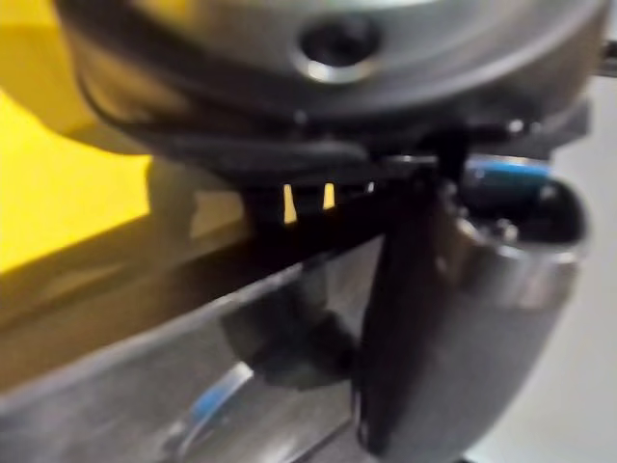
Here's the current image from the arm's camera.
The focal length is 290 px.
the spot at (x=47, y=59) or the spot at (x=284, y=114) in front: spot at (x=284, y=114)
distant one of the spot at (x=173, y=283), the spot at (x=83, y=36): spot at (x=173, y=283)
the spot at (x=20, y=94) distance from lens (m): 0.080
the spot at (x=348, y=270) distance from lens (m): 0.085
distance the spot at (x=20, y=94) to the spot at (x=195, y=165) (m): 0.053
